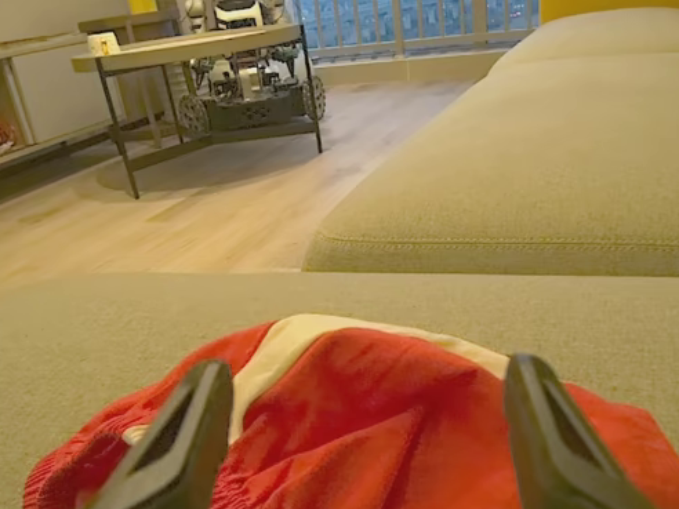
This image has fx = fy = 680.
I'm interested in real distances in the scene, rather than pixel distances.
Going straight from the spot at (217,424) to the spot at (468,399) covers 14 centimetres.
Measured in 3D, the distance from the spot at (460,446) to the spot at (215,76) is 334 centimetres.
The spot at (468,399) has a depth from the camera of 22 centimetres.
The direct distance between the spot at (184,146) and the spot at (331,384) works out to 260 centimetres.
